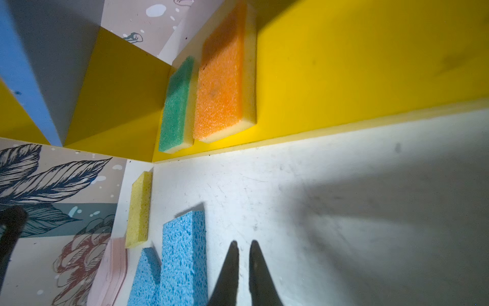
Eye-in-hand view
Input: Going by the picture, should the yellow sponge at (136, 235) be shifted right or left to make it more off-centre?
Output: left
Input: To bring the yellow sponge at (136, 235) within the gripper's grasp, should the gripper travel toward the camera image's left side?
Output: yes
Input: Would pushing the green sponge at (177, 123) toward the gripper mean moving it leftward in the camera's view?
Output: no
